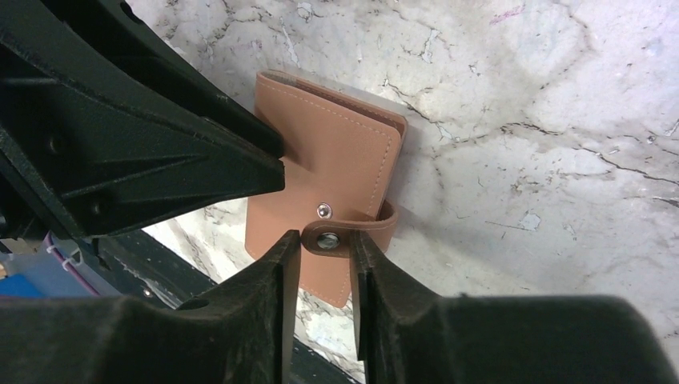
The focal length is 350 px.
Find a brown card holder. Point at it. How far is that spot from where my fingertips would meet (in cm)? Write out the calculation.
Where the fingertips would meet: pixel (326, 237), depth ≈ 14.9 cm
Brown card holder: pixel (343, 135), depth ≈ 14.7 cm
Forward = object depth − fingertip depth = 14.7 − 14.9 = -0.2 cm
Right of the fingertips ≈ 0.7 cm
Down from the fingertips ≈ -4.3 cm
Straight-line distance = √(forward² + right² + down²) = √((-0.2)² + 0.7² + (-4.3)²) = 4.4 cm
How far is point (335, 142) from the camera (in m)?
0.150
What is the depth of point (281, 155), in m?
0.168
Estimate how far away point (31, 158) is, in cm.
10.4
